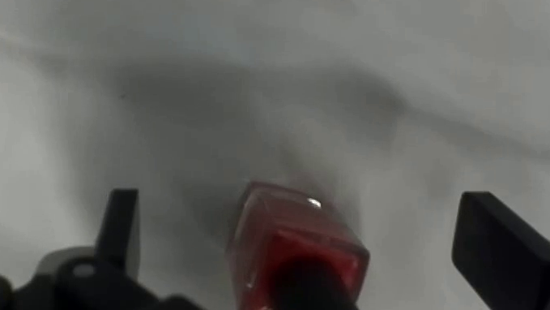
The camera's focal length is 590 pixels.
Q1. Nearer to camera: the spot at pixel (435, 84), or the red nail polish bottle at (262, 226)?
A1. The red nail polish bottle at (262, 226)

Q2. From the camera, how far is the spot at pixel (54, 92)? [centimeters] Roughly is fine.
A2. 17 centimeters

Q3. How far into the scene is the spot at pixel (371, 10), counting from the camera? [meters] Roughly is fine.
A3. 0.18 meters

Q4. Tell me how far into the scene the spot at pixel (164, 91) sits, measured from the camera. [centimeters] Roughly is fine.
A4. 18 centimeters

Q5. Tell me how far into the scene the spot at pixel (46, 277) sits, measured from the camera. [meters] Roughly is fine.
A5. 0.12 meters

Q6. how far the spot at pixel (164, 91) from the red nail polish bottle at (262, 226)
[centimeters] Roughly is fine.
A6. 5 centimeters

